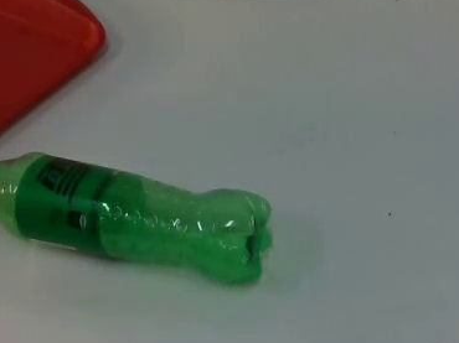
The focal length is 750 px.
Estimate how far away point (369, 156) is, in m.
0.57
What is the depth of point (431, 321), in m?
0.47
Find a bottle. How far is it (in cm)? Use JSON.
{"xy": [99, 209], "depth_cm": 46.6}
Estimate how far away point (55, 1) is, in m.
0.67
